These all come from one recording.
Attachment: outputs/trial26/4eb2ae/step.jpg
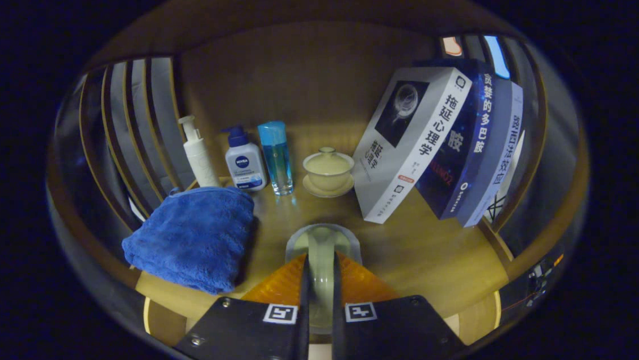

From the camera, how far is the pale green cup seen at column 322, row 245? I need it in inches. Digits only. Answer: 5.5
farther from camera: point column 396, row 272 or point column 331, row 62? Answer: point column 331, row 62
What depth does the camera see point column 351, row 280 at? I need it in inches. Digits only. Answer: 3.8
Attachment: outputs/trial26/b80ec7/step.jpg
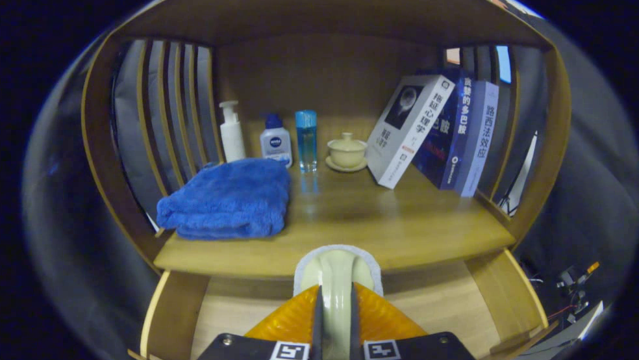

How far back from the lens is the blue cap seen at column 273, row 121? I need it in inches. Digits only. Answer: 15.9
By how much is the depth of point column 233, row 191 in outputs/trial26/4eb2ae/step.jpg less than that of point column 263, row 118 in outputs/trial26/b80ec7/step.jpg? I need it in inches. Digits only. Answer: 8.9
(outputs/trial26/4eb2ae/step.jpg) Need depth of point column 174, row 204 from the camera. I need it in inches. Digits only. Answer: 8.3
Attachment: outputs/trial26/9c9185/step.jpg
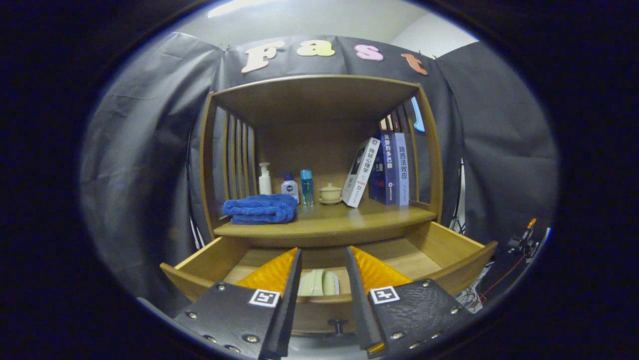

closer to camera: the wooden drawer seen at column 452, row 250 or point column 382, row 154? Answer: wooden drawer seen at column 452, row 250
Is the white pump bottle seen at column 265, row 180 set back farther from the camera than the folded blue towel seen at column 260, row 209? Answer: yes
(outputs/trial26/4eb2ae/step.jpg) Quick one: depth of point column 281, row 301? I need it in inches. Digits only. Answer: 2.8
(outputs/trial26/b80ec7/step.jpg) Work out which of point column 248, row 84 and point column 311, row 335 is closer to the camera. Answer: point column 311, row 335
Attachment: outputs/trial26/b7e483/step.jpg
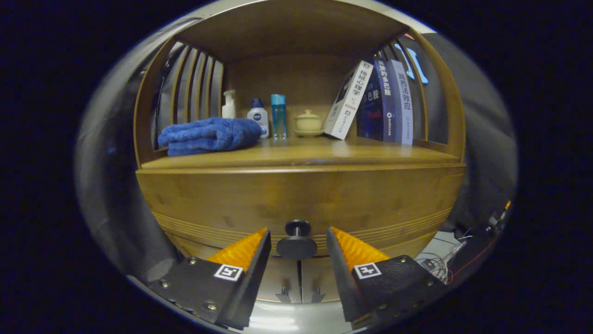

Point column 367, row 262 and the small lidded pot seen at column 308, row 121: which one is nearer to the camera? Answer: point column 367, row 262
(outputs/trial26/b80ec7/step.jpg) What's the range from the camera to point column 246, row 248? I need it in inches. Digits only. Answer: 9.5
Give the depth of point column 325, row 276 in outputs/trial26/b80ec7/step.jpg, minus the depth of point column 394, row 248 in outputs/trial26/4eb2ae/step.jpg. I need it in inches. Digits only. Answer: -2.9
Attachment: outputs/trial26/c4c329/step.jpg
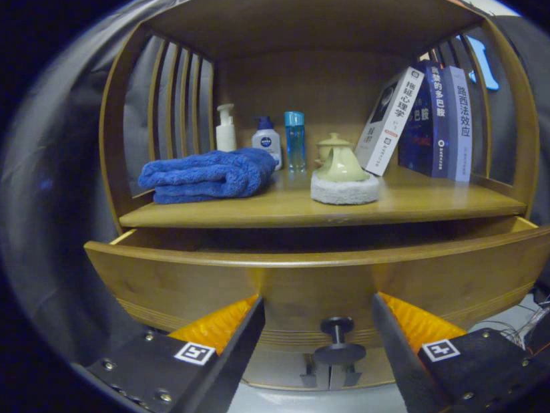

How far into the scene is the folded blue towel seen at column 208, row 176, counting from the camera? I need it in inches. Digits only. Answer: 9.9
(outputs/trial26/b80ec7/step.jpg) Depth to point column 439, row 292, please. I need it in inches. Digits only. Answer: 10.4
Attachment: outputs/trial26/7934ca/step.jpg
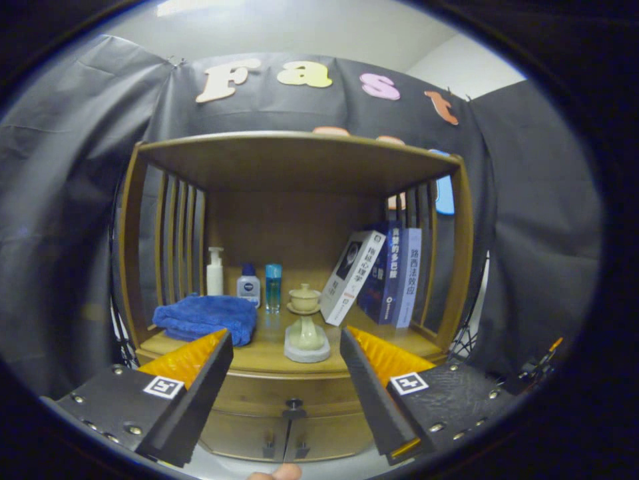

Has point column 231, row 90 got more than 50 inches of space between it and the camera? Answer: no
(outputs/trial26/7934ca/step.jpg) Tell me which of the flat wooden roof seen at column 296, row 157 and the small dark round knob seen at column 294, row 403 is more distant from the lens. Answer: flat wooden roof
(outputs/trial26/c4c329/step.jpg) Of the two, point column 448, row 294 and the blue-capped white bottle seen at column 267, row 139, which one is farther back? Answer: blue-capped white bottle seen at column 267, row 139
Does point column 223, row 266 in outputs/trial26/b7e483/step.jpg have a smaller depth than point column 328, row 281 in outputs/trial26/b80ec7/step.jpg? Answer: yes
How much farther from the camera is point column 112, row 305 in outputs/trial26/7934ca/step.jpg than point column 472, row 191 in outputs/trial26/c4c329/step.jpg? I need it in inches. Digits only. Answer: 9.9
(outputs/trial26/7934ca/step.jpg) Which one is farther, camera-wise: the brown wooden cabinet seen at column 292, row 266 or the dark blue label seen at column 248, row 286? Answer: brown wooden cabinet
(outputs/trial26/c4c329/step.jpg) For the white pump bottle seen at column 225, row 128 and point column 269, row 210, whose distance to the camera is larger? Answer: white pump bottle seen at column 225, row 128
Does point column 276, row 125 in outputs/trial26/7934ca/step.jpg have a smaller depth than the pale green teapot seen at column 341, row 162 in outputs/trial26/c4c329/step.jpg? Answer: no
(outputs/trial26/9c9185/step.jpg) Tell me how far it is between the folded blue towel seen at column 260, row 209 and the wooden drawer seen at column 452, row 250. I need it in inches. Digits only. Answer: 17.0
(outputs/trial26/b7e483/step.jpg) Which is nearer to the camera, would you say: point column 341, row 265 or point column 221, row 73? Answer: point column 341, row 265
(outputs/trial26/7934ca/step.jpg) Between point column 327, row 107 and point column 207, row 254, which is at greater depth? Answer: point column 327, row 107
